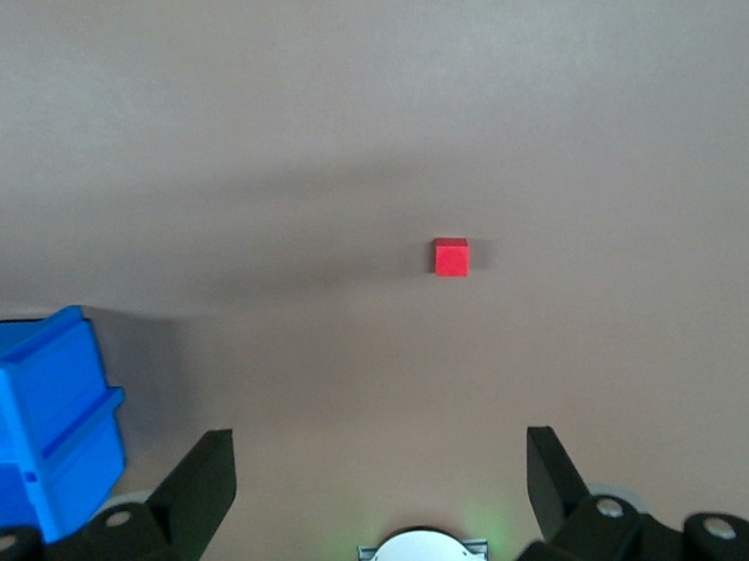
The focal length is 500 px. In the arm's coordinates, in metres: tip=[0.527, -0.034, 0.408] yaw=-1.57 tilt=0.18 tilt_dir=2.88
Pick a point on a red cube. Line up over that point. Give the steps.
Red cube: at (452, 256)
Spot straight below the gripper: (417, 203)
Error right in the picture ≈ 0.039 m
Error up in the picture ≈ -0.052 m
Picture right, in the arm's axes = (cos(yaw), sin(yaw)) = (cos(-1.57), sin(-1.57)) = (0.001, -1.000)
Picture up, in the arm's axes = (-sin(yaw), cos(yaw)) = (1.000, 0.001)
Move = error right × picture right + error up × picture up = 0.039 × (0.001, -1.000) + (-0.052) × (1.000, 0.001) = (-0.052, -0.039) m
New position = tip + move = (0.527, -0.034) + (-0.052, -0.039) = (0.475, -0.073) m
Length of the move = √((-0.052)² + (-0.039)²) = 0.065 m
Lined up before the move (within 0.02 m)? 0.065 ≥ 0.02, so no
